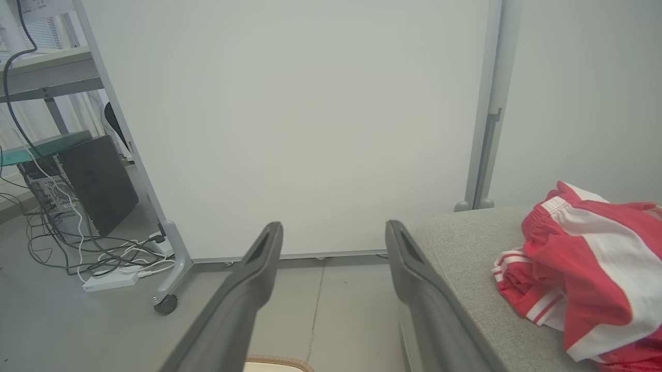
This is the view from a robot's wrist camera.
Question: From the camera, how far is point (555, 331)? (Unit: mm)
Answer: About 240 millimeters.

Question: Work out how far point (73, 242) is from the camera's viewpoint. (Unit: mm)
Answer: About 1195 millimeters.

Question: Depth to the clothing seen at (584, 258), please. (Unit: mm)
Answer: About 221 millimeters.

